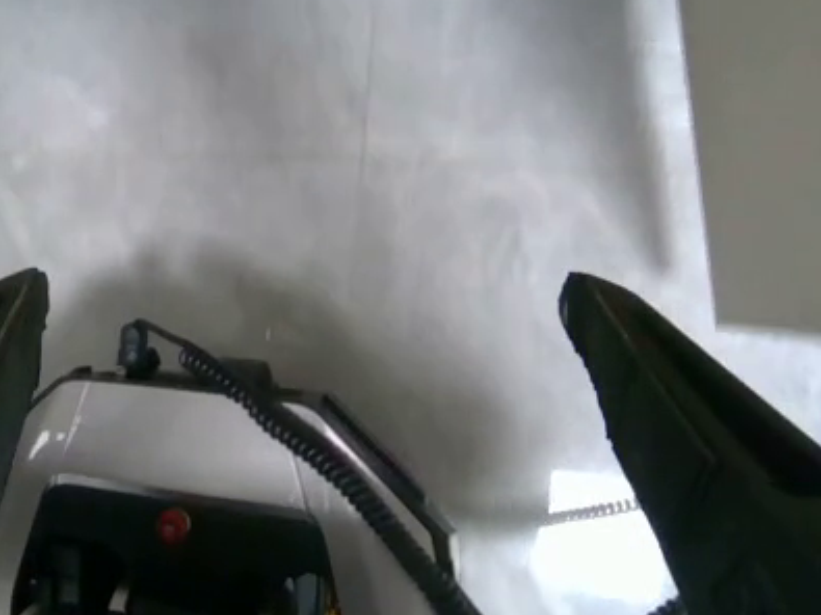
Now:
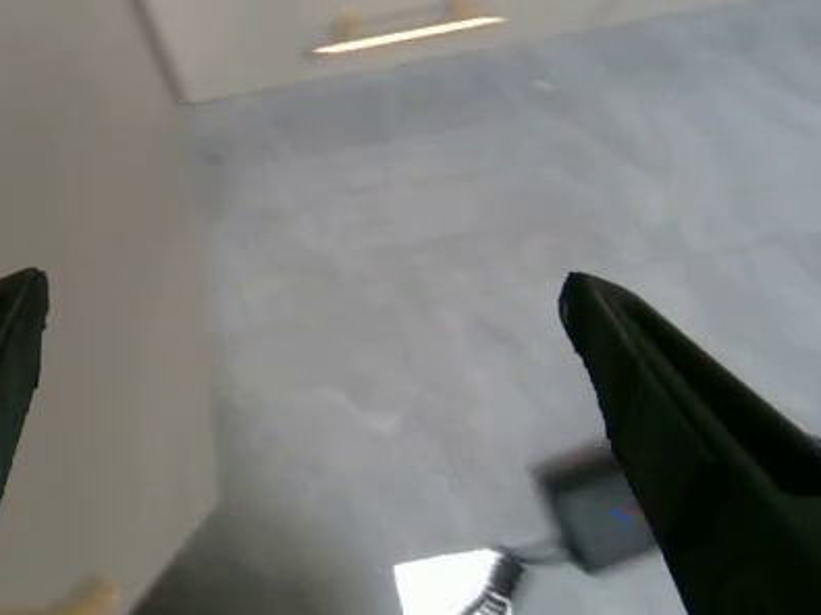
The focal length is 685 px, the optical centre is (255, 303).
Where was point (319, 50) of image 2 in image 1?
out of view
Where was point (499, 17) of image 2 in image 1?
out of view
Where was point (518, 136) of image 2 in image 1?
out of view
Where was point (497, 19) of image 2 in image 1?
out of view
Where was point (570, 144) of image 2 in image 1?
out of view
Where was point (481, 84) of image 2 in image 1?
out of view
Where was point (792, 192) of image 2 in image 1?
out of view
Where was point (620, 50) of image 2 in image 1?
out of view
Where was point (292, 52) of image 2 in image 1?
out of view
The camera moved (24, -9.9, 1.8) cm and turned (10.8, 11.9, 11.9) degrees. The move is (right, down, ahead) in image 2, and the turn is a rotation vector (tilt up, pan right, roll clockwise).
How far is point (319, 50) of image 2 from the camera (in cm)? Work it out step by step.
Same point in image 1: out of view, so can't triangulate
Depth ≈ 64.7 cm
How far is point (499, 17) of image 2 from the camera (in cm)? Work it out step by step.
Same point in image 1: out of view, so can't triangulate
Depth ≈ 63.9 cm
